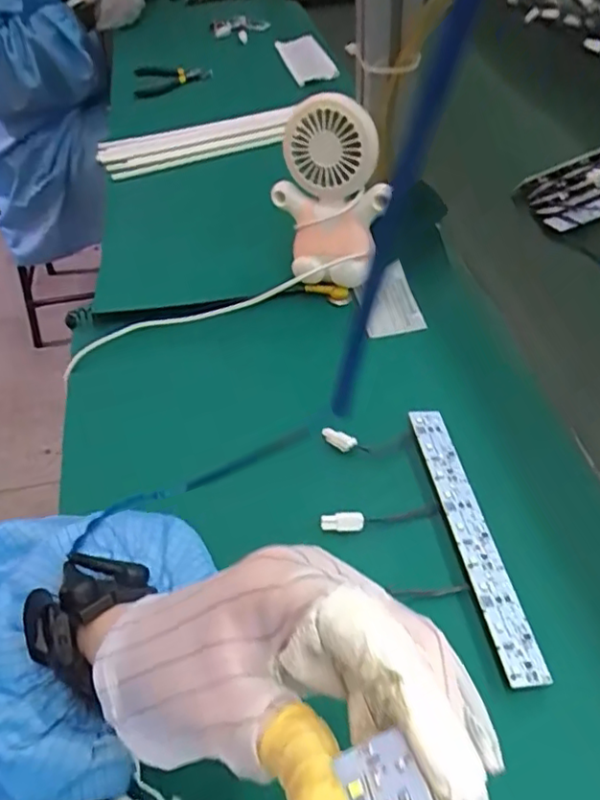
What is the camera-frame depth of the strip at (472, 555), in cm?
38.3
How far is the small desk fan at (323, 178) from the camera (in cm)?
52.2
